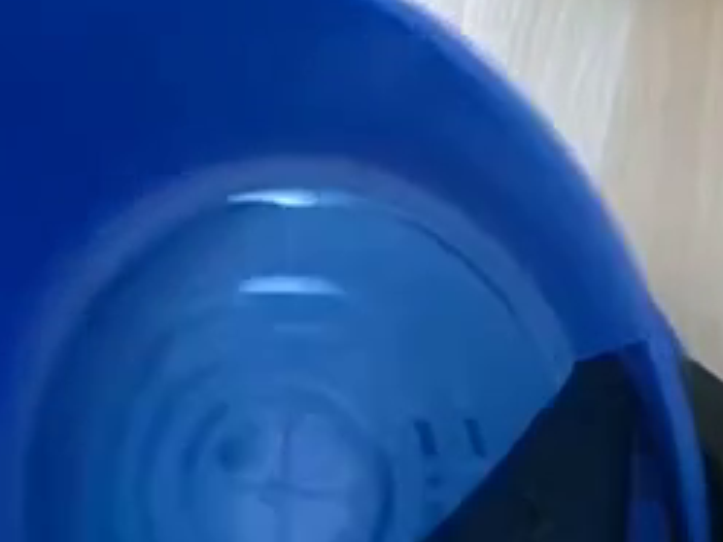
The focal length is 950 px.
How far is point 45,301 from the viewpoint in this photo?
0.16 metres

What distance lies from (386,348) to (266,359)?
0.02 meters

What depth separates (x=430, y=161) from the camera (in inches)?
5.07

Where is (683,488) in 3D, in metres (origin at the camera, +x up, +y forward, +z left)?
(-0.020, 0.083, -0.029)

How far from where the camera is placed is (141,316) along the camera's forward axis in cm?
15.5

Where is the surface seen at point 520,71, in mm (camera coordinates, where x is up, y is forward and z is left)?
(50, 231, -39)

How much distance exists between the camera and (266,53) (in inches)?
5.04

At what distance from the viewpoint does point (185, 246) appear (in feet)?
0.50

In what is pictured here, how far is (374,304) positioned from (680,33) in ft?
0.35

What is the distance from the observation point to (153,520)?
0.500ft

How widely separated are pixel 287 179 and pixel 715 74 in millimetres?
99

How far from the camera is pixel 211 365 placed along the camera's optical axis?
0.15 metres

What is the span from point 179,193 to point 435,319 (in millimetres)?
44

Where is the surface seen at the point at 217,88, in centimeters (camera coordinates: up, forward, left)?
(2.5, 13.6, 1.9)

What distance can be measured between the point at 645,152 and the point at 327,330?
0.09 metres

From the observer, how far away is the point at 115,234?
0.506 ft

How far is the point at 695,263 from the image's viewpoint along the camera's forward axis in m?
0.18

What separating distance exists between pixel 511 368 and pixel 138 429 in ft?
0.20
